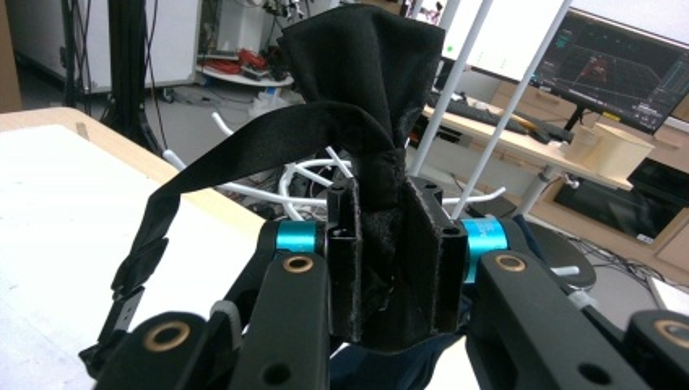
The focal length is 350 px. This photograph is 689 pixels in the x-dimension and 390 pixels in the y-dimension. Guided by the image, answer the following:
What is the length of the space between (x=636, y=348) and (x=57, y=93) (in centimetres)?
235.7

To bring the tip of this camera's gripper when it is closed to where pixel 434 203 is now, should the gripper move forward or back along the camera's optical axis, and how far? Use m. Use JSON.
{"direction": "back", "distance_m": 0.020}

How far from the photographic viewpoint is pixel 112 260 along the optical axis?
35.6 centimetres

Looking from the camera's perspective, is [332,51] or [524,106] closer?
[332,51]

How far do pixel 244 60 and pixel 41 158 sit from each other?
97.29 inches

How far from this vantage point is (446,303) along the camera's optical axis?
8.3 cm

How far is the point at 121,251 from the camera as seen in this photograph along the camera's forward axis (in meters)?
0.369

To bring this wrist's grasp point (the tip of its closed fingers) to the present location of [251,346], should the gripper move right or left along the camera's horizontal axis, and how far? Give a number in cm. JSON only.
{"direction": "left", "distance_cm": 2.3}

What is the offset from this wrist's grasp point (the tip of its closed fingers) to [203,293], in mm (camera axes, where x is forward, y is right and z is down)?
(242, -150, 90)

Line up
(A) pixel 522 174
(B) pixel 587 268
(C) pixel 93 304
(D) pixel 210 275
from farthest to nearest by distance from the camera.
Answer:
(A) pixel 522 174
(B) pixel 587 268
(D) pixel 210 275
(C) pixel 93 304

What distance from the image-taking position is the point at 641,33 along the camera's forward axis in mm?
1269

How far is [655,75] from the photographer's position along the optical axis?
1280mm

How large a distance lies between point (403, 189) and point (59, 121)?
0.683m

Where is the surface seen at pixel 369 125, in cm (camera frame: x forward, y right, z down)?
(9.5, 0.7, -1.9)

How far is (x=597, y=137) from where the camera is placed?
117.8 centimetres

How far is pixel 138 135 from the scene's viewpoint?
1.353m

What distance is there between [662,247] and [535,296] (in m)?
2.567

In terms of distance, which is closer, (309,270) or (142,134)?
(309,270)

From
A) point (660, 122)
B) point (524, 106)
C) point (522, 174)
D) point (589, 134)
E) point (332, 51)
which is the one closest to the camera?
point (332, 51)

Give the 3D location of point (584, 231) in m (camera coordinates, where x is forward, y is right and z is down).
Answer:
(2.208, 1.517, 0.227)

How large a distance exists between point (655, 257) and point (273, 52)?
9.980 feet

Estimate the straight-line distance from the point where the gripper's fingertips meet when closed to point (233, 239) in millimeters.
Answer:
353

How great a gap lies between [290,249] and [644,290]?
2.575 metres

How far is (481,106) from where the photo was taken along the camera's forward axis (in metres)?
1.532

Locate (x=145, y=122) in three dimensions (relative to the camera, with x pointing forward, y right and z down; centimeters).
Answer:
(137.1, -77.5, -28.5)

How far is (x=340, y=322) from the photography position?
0.088 m

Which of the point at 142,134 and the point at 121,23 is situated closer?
the point at 121,23
